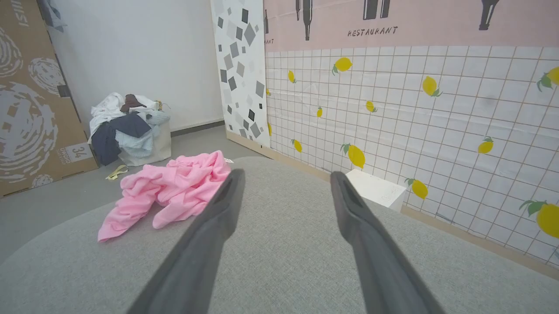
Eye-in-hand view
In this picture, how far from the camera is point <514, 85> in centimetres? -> 50 centimetres
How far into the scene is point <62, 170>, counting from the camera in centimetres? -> 121 centimetres
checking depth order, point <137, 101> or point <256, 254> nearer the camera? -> point <256, 254>
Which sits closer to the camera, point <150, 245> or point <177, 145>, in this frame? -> point <150, 245>
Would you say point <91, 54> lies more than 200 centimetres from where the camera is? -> no
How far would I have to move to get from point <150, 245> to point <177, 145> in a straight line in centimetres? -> 152 centimetres
